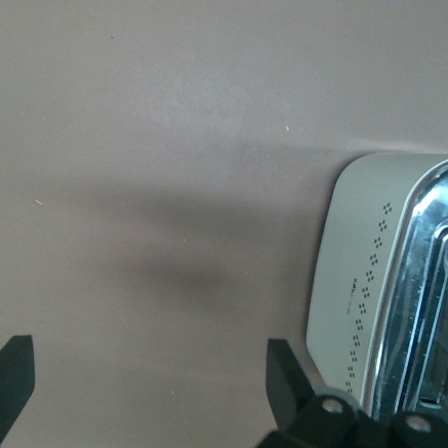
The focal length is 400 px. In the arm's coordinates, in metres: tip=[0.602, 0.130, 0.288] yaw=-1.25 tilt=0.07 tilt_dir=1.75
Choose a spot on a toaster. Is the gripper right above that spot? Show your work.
Toaster: at (406, 320)
Where the gripper would land: (186, 228)
Error right in the image: about 0.158 m
Error up in the image: about -0.032 m
Image right, in the arm's axes = (cos(yaw), sin(yaw)) = (cos(-1.25), sin(-1.25)) = (0.315, -0.949)
Image up, in the arm's axes = (-sin(yaw), cos(yaw)) = (0.949, 0.315)
Move = error right * image right + error up * image up = 0.158 * (0.315, -0.949) + (-0.032) * (0.949, 0.315) = (0.019, -0.160) m
New position = tip + move = (0.602, 0.130) + (0.019, -0.160) = (0.621, -0.030) m
Distance to move = sqrt(0.019^2 + (-0.160)^2) = 0.161 m
Lined up (within 0.02 m)? 0.161 >= 0.02, so no
